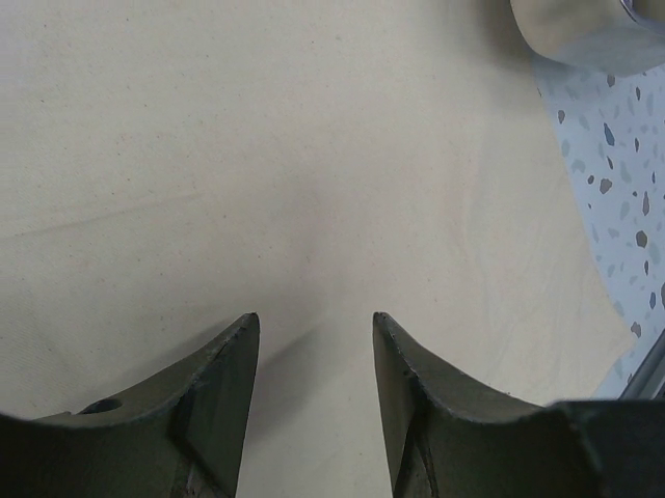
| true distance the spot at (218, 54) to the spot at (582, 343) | 30.1cm |
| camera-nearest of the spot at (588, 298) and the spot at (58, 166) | the spot at (58, 166) |
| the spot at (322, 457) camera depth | 17.9cm |
